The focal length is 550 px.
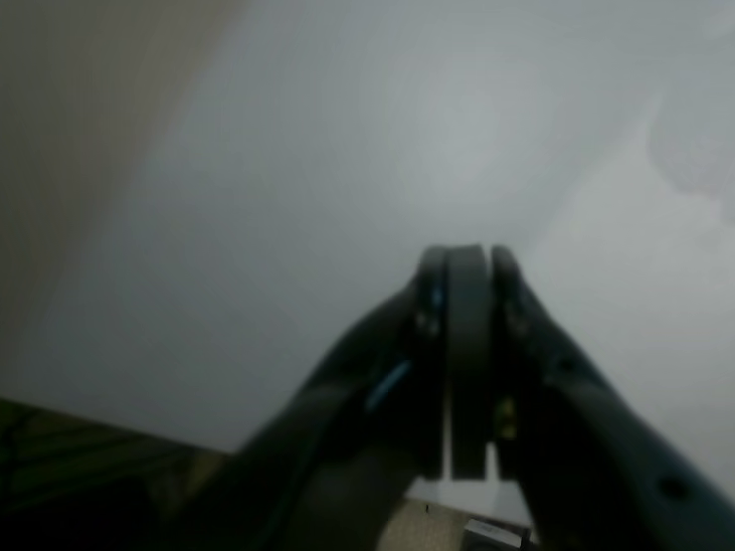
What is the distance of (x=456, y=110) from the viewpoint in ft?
0.64

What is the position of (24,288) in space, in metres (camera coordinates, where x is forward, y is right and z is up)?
(0.255, -0.141, -0.006)

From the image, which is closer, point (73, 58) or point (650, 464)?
point (650, 464)

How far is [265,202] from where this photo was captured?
218mm

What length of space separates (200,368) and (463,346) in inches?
5.93

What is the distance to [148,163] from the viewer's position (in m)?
0.24

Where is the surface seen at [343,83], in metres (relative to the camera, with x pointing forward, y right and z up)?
(0.213, -0.008, 0.071)

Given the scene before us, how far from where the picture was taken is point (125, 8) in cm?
25.3

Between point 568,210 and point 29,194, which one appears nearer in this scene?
point 568,210

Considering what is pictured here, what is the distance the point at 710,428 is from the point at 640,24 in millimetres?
133

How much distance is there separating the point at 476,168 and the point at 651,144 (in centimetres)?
5.8

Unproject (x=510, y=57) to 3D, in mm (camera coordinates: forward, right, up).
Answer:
(189, 50, 76)

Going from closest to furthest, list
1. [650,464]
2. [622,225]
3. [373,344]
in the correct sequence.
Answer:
[650,464]
[373,344]
[622,225]

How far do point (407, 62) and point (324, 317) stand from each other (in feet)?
0.32

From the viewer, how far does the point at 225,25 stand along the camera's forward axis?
23.5 centimetres

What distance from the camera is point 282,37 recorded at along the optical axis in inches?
8.87

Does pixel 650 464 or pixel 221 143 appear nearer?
pixel 650 464

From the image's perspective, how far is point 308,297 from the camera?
206 millimetres

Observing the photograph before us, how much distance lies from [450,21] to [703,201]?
109 mm

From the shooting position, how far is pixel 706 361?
15.1 centimetres

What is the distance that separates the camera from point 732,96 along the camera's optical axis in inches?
6.27

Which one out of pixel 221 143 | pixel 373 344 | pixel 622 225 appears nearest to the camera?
pixel 373 344

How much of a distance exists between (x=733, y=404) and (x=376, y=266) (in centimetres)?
12.4
